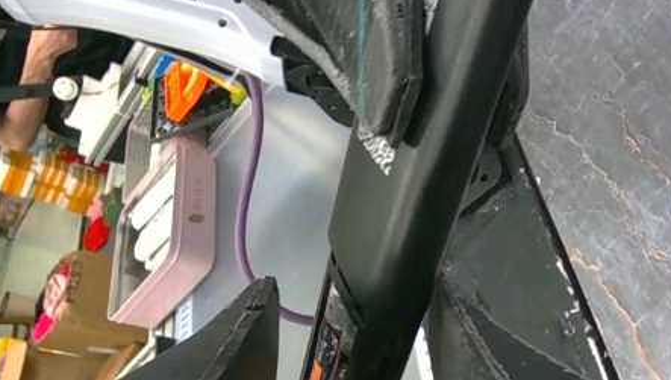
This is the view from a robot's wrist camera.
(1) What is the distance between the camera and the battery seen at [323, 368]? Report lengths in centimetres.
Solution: 14.9 centimetres.
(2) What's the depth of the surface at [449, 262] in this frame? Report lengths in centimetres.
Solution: 45.1 centimetres.
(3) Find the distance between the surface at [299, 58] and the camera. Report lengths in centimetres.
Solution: 40.6 centimetres.
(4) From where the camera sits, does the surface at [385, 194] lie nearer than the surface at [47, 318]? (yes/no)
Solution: Yes.
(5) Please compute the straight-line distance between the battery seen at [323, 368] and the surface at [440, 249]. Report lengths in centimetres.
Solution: 4.9 centimetres.
